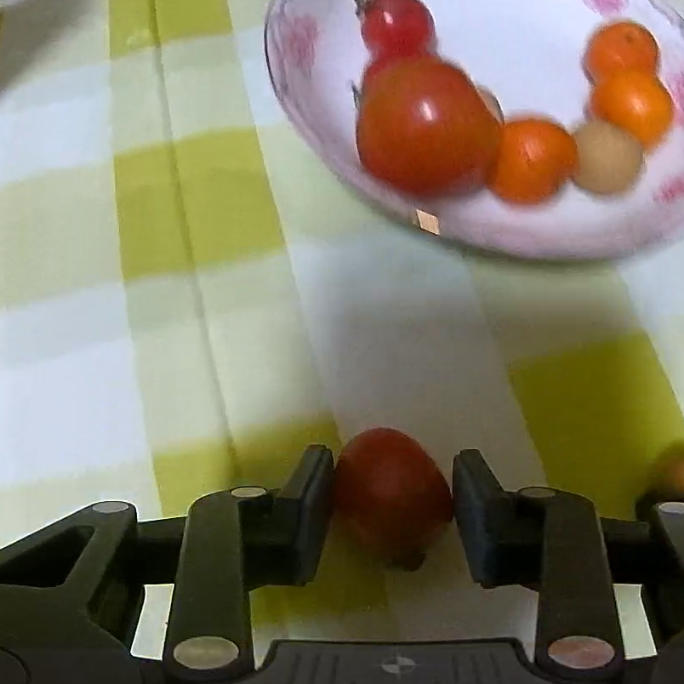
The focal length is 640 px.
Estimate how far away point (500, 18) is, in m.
0.259
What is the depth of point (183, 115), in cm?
22.5
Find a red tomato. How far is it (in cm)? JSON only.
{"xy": [390, 493], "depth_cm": 13.8}
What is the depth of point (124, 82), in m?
0.228
